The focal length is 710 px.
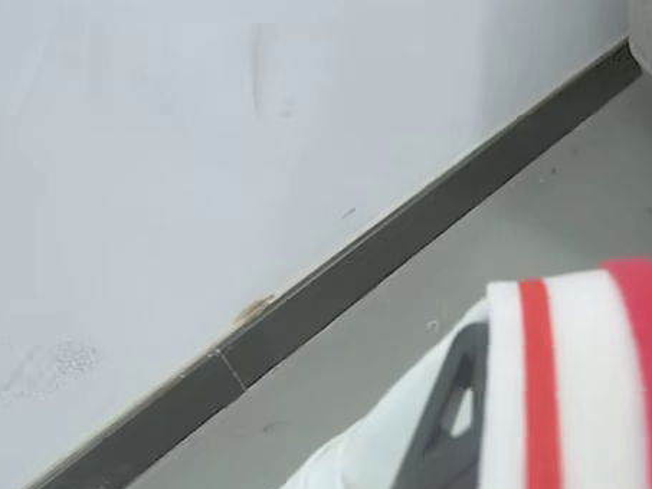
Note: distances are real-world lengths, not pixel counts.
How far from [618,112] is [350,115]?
276mm

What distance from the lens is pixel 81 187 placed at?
373 mm

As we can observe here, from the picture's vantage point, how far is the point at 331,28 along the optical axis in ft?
1.316

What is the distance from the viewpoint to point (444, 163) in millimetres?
506

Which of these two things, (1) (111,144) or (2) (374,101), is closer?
(1) (111,144)

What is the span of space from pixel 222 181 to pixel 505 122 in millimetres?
223

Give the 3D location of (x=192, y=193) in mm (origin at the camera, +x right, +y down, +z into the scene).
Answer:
(-68, -27, 407)

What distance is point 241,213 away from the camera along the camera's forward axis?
1.412 feet

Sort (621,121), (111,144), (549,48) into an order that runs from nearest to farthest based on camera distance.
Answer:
(111,144)
(549,48)
(621,121)

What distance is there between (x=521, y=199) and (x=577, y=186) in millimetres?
47

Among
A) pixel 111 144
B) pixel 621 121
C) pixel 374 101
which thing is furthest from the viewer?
pixel 621 121

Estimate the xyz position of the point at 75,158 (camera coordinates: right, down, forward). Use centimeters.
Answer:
(-11.2, -3.9, 36.5)

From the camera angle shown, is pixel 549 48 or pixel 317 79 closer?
pixel 317 79

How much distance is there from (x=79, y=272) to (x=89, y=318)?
0.029m

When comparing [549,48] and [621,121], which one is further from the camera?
[621,121]

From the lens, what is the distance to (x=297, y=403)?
18.86 inches

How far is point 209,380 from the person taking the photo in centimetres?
47.5

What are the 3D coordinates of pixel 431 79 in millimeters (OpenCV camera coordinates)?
(67, -107, 459)

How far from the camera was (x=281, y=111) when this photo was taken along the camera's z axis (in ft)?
1.347

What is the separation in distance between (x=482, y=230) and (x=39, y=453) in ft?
1.032

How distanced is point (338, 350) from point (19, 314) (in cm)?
19.4

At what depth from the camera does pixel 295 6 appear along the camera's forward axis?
15.12 inches

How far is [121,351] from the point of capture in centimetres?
43.3
